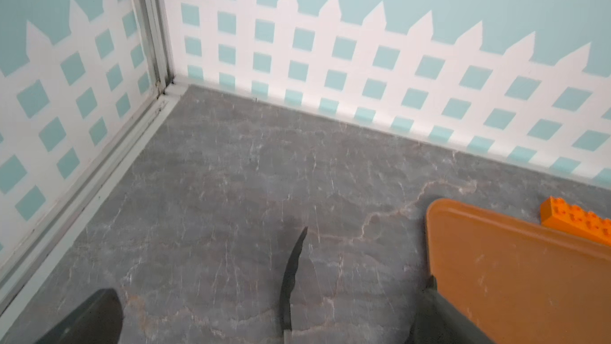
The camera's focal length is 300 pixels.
To get my fingers lined up with the orange-brown tray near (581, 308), which way and how far do I move sideways? (in cm)
=> right: 31.0
Ignoring left-right and up-down, how far ahead of the fingers along the approach axis is the orange-brown tray? (in cm) Leave out the unit.
=> 12.5
